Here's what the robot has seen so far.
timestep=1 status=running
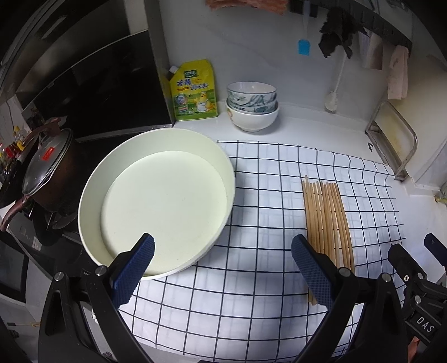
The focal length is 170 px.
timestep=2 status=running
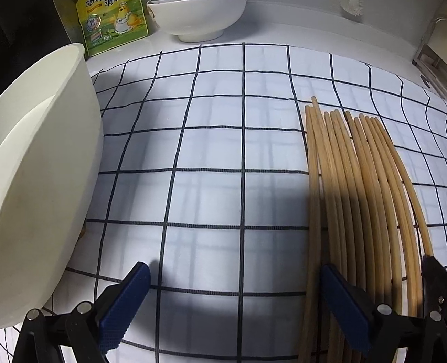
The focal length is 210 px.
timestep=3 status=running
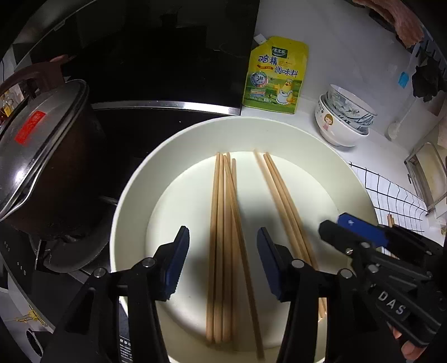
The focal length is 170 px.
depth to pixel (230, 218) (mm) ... 191
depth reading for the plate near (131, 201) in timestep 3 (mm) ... 146
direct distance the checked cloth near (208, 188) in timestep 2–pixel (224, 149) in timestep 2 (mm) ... 32
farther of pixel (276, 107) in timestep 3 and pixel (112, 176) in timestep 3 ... pixel (276, 107) in timestep 3
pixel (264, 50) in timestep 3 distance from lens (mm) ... 255
